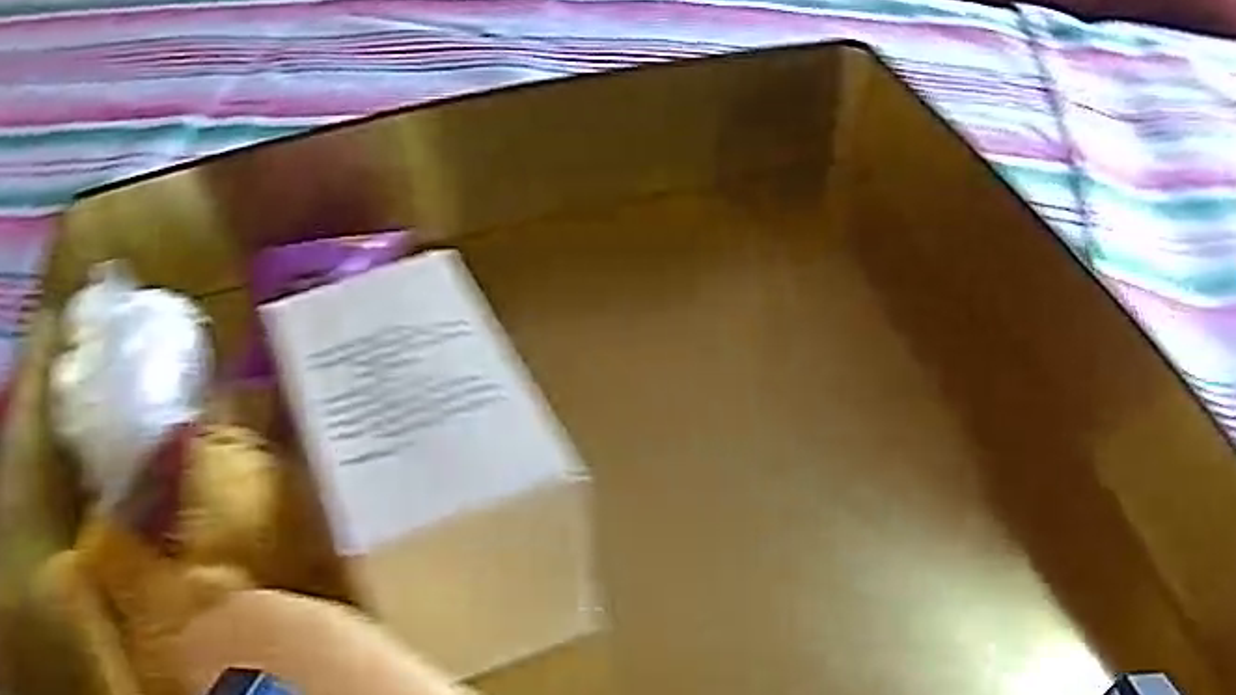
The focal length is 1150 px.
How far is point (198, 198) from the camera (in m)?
0.34
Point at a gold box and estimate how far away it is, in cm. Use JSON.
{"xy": [908, 489], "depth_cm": 30.1}
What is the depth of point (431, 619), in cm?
23.5
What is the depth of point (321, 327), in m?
0.27
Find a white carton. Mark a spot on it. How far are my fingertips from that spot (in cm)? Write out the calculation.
Where the fingertips would meet: pixel (688, 658), depth ≈ 13.1 cm
White carton: pixel (453, 489), depth ≈ 22.9 cm
Ahead = object depth − fingertip depth = 22.9 − 13.1 = 9.8 cm
Right of the fingertips ≈ -4.8 cm
Down from the fingertips ≈ -0.9 cm
Straight-line distance = √(ahead² + right² + down²) = √(9.8² + (-4.8)² + (-0.9)²) = 10.9 cm
